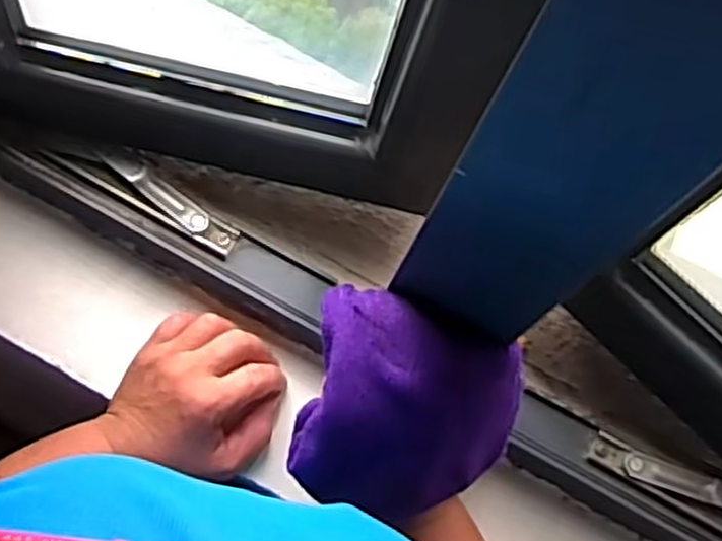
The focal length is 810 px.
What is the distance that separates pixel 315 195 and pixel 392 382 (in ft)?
0.82

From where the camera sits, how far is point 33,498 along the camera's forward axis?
306mm

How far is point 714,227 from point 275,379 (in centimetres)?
160.6

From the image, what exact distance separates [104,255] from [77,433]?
13.8 cm

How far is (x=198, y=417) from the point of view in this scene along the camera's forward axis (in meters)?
0.49

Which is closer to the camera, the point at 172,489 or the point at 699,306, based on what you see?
the point at 172,489

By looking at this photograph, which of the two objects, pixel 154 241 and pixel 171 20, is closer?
pixel 154 241

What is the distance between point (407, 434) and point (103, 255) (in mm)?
279

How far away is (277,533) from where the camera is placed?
345mm

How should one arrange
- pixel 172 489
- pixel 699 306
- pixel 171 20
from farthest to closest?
pixel 171 20 → pixel 699 306 → pixel 172 489

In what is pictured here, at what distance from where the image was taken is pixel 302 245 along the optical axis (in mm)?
600

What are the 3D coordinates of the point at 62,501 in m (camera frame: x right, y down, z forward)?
(-0.119, 0.092, 0.309)

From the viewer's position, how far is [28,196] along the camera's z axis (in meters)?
0.58

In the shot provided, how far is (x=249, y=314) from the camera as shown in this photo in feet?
1.87

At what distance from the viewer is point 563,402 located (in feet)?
1.88

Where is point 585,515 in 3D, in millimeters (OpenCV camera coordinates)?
(154, 169, 567)

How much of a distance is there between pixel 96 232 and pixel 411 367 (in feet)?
0.95

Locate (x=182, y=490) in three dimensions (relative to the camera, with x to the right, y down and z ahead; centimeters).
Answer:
(-7.9, 9.7, 34.7)

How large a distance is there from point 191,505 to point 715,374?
0.35 m

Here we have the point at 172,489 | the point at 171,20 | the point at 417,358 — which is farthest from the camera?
the point at 171,20

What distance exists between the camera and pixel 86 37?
0.55m

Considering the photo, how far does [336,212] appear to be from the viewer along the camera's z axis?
621 millimetres

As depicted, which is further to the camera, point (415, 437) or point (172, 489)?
point (415, 437)
